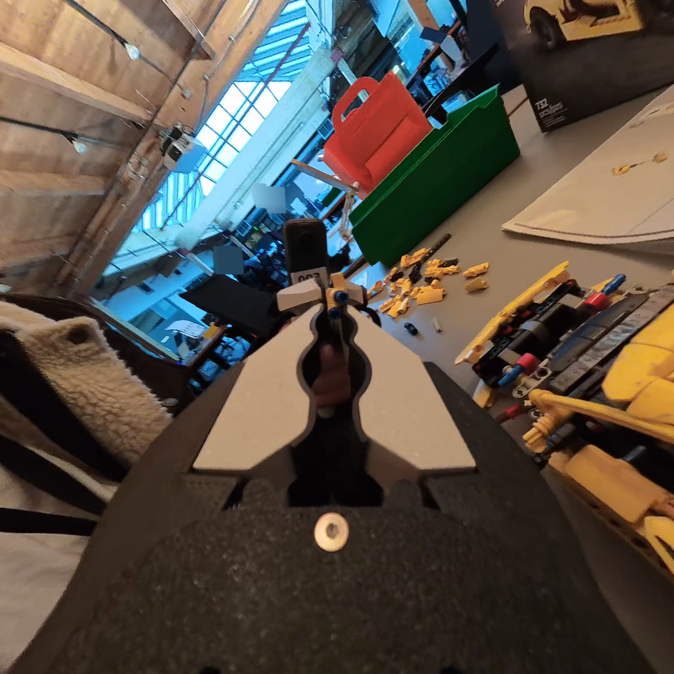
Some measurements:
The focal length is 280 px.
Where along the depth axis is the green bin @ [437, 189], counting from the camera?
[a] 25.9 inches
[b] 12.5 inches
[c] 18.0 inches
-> [c] 18.0 inches
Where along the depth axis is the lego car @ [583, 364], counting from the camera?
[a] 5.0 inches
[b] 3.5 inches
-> [a] 5.0 inches
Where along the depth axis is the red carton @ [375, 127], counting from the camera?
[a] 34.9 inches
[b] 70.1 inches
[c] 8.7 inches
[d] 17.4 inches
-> [a] 34.9 inches
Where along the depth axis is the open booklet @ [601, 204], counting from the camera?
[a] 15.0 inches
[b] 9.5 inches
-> [b] 9.5 inches
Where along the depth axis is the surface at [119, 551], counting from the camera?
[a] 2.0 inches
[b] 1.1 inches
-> [a] 2.0 inches
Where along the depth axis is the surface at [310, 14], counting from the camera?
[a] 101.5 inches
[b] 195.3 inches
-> [b] 195.3 inches
